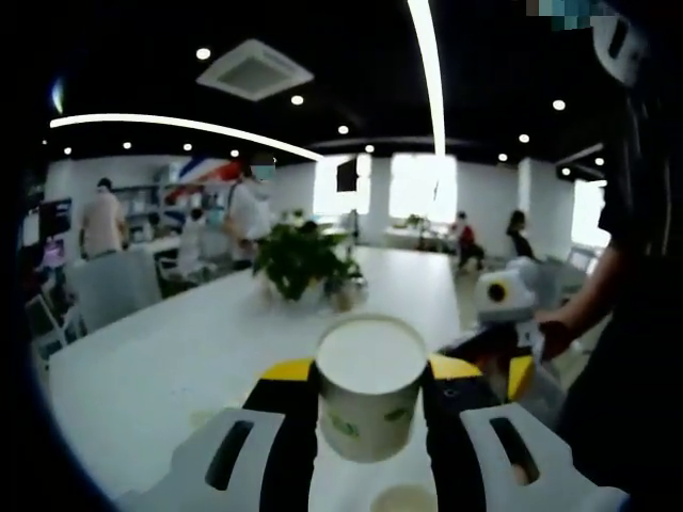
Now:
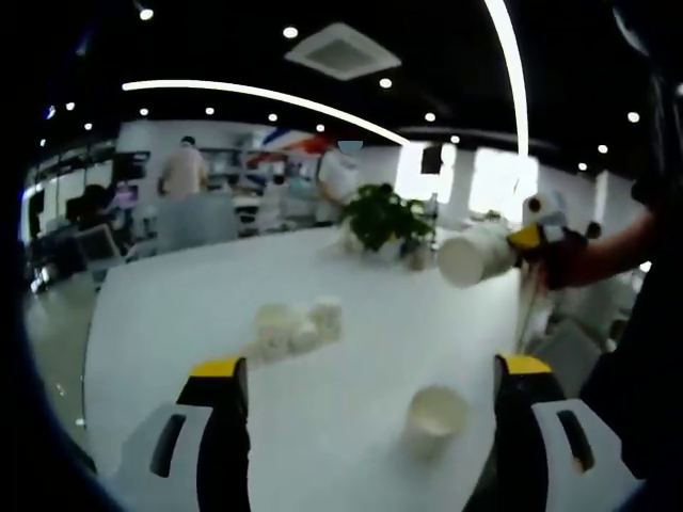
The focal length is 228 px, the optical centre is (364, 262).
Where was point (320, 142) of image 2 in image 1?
[235, 167]
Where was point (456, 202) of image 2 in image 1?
[376, 212]
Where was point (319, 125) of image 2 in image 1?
[233, 150]
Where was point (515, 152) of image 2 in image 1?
[432, 152]
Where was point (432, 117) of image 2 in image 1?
[346, 130]
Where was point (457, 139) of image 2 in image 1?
[372, 148]
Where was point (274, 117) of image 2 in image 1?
[189, 147]
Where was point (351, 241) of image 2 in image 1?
[271, 290]
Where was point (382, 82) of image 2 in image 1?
[294, 99]
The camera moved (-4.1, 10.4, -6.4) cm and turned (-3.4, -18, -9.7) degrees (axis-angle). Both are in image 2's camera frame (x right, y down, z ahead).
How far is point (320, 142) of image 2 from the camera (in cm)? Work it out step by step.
Same point in image 1: (235, 167)
Lens distortion: too large to triangulate
Depth by eye ≈ 560.0 cm
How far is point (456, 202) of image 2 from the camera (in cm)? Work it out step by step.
Same point in image 1: (376, 212)
Lens distortion: too large to triangulate
Depth by eye ≈ 506.5 cm
